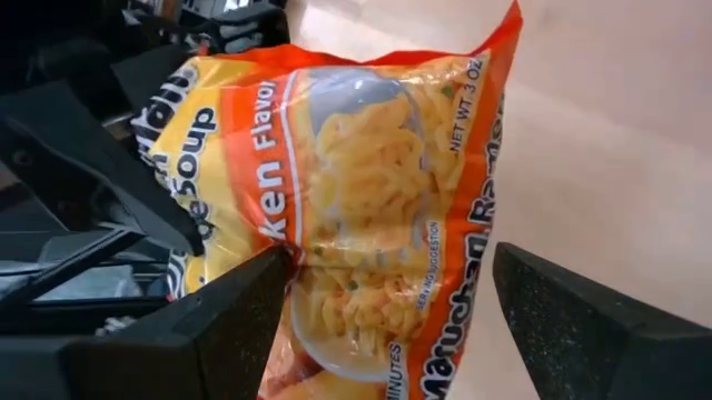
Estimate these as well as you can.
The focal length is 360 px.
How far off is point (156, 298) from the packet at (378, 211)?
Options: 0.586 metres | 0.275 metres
0.586 metres
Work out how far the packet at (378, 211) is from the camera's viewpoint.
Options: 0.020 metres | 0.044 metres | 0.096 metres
0.096 metres
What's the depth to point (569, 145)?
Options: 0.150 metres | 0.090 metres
0.150 metres
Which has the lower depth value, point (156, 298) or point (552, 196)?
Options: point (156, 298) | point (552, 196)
point (552, 196)
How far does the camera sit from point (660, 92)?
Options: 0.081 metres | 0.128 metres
0.128 metres
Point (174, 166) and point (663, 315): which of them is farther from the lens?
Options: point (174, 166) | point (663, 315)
point (174, 166)
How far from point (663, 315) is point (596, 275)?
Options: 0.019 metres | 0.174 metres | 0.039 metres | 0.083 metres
0.083 metres
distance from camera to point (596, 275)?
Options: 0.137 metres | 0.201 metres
0.137 metres
